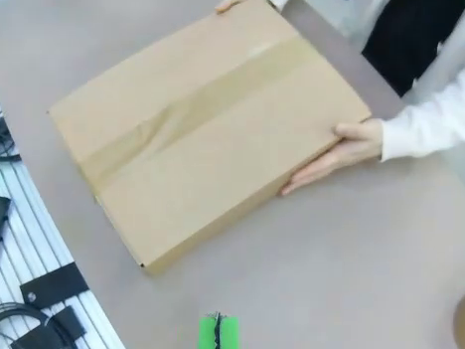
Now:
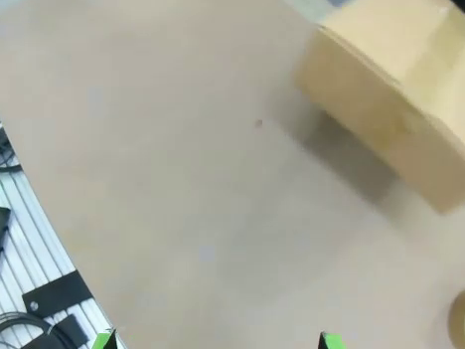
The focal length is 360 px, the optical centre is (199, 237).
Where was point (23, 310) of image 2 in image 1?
[20, 301]
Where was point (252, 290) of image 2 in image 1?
[252, 286]
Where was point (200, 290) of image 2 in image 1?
[198, 285]
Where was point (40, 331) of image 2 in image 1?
[37, 323]
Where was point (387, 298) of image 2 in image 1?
[392, 297]
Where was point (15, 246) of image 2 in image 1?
[14, 236]
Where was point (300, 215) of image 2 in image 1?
[303, 209]
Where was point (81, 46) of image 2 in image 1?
[83, 34]
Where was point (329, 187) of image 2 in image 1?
[334, 181]
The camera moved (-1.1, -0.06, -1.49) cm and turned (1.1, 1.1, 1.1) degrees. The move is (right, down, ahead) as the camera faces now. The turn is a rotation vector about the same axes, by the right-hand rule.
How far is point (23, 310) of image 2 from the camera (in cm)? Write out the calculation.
Match in image 1: (20, 301)
Lens distortion: too large to triangulate
Estimated depth ≈ 63.5 cm
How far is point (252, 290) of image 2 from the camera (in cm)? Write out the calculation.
Match in image 1: (252, 286)
Lens distortion: small
Corrected for the turn = (252, 286) rotated by (-1.1, -1.1, -1.1) degrees = (246, 292)
Parallax in x = 246 - 252 = -6 px, too small to triangulate
Estimated depth ≈ 49.7 cm
